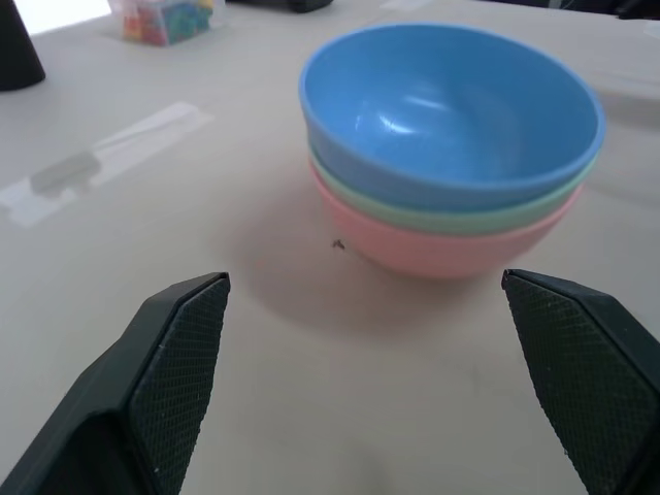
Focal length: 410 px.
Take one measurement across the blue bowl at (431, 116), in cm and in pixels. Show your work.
Actual size ≈ 13.4 cm
Edges: (303, 112), (604, 123)
Size in pixels = √((604 - 303)² + (123 - 112)²) = 301 px
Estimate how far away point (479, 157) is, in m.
0.246
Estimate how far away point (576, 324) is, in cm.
7.3
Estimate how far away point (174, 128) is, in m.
0.378
